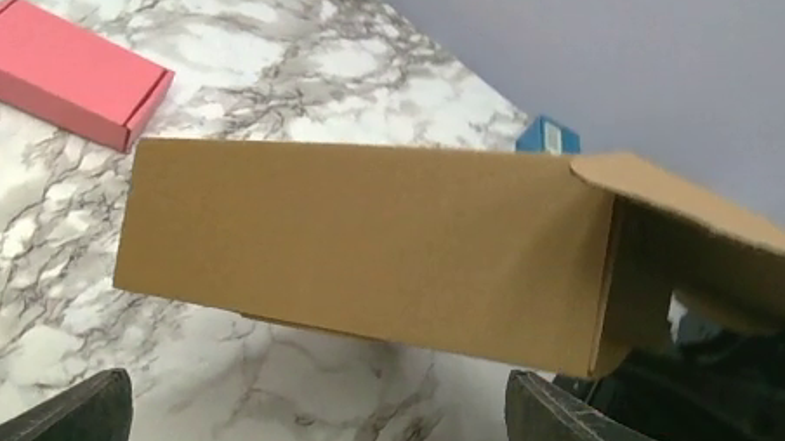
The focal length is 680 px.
1. Seen through the front of a slide of this image, which side holds the pink box at pixel (30, 58), right or left?
left
2. On which side should I place a label so it stays clear of the pink box at pixel (30, 58), right or left?
right
